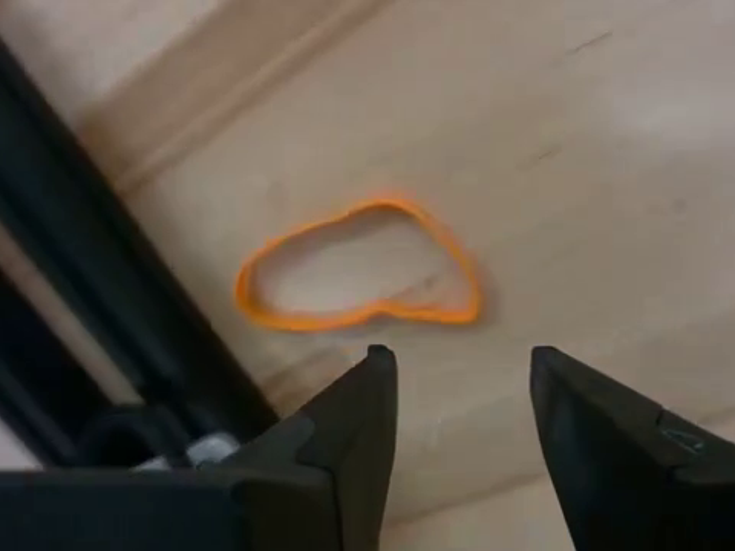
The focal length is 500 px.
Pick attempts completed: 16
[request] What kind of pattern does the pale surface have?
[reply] Wood grain
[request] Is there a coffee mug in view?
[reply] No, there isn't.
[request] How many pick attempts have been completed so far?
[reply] So far, 16 pick attempts have been completed.
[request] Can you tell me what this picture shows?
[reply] A loop-shaped orange band lies on a pale wooden surface, with dark gripper fingers at the bottom edge and a black bar on the left.
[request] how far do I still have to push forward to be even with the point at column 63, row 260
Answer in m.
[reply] roughly 0.031 m
